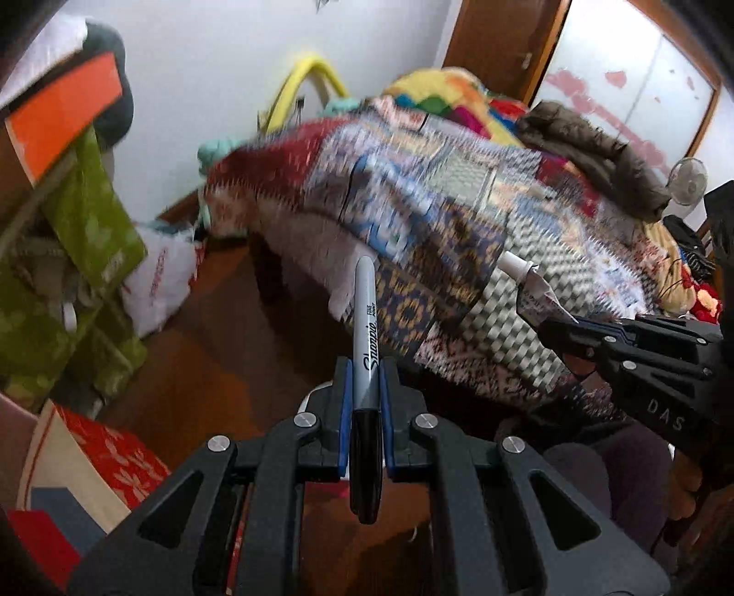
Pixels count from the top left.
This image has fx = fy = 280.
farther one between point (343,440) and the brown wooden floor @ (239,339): brown wooden floor @ (239,339)
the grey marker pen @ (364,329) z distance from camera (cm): 13
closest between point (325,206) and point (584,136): point (325,206)
